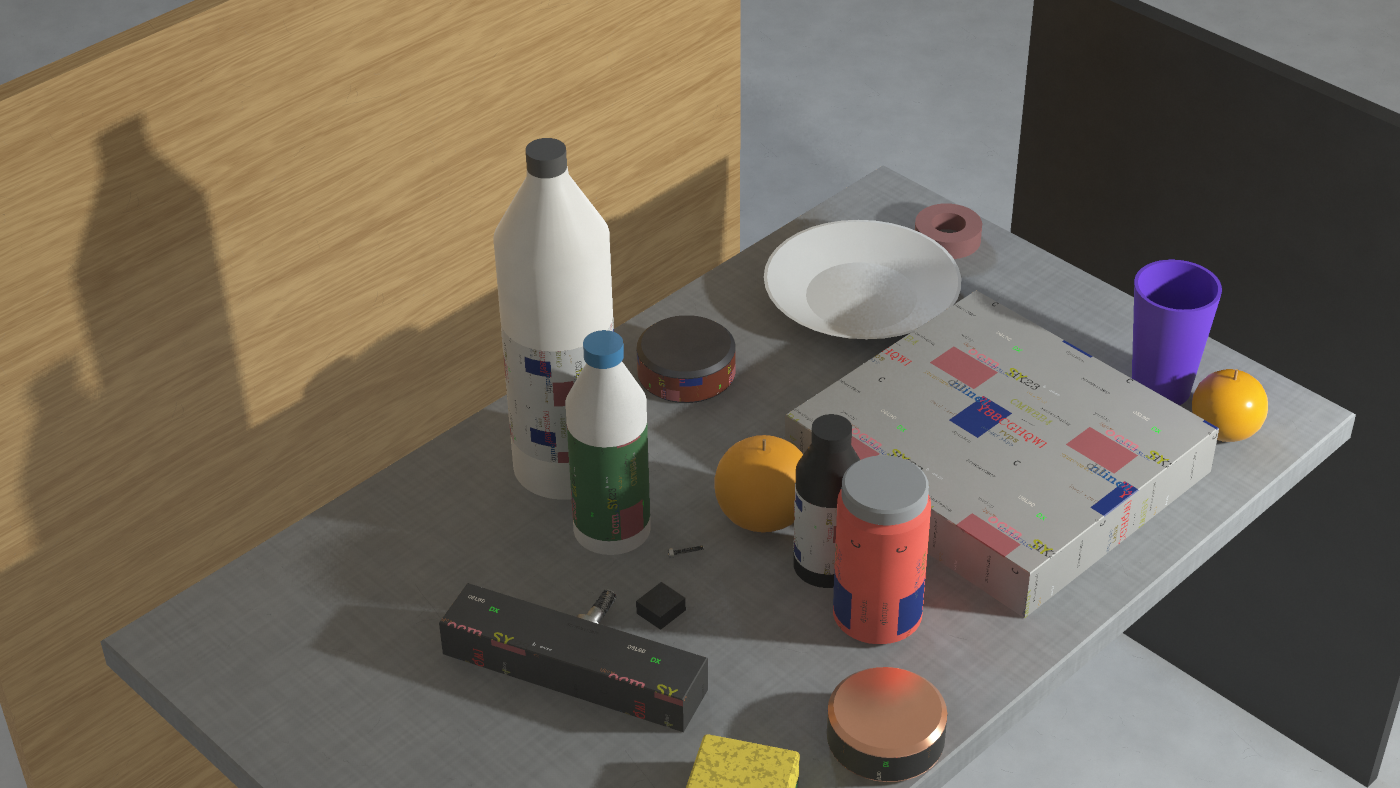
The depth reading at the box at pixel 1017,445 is 1.75 m.
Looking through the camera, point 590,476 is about 1.67 m away.
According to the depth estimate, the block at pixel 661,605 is 1.66 m from the camera.
